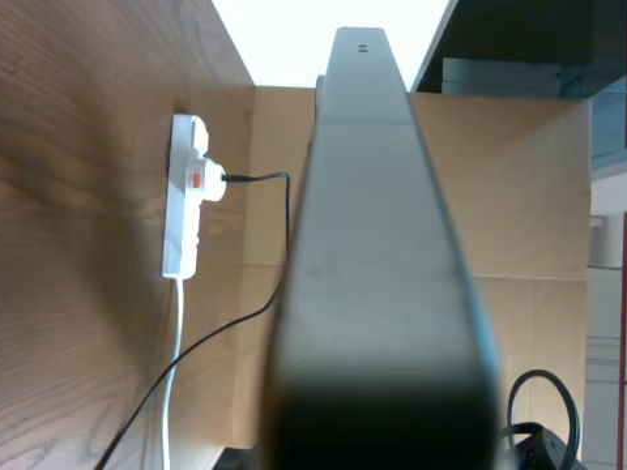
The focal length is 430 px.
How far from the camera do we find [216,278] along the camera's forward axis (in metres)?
0.791

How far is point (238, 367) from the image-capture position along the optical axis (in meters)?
0.983

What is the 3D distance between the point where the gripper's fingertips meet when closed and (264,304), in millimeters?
914

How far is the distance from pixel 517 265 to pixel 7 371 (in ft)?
2.952

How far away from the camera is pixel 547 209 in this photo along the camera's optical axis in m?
0.907

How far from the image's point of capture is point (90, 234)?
39.4 centimetres

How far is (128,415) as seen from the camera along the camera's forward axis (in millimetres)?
488

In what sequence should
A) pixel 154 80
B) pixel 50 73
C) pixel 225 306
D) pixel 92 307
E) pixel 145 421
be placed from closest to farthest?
1. pixel 50 73
2. pixel 92 307
3. pixel 154 80
4. pixel 145 421
5. pixel 225 306

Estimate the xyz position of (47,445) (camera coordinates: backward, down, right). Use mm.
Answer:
(-354, 168, -210)

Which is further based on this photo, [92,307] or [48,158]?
[92,307]

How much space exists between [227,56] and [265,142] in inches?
9.03

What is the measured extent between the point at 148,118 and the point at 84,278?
0.198 m

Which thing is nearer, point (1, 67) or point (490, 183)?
point (1, 67)

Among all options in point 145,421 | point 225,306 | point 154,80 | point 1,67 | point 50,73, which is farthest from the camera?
point 225,306

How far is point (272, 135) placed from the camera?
966 mm

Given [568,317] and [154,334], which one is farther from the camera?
[568,317]

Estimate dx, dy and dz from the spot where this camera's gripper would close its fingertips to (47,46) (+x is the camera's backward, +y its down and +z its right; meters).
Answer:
(-0.228, -0.171, -0.199)

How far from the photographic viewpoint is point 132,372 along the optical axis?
0.492 metres

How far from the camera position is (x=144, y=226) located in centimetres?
49.8

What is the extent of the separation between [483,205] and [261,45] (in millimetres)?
568

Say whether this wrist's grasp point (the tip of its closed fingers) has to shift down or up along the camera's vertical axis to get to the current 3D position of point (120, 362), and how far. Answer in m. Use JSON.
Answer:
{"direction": "down", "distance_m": 0.100}

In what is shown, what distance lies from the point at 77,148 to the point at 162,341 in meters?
0.293

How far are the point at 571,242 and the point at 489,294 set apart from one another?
22.2cm

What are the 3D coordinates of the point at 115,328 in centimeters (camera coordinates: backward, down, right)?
(-45.0, 9.5, -20.0)

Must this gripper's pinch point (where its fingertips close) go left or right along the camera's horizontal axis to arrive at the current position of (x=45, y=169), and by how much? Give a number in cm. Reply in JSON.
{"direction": "left", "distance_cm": 20.5}

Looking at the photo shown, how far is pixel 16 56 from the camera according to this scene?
29.5 cm

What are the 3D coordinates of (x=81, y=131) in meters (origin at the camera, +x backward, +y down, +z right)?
(-0.371, -0.087, -0.192)
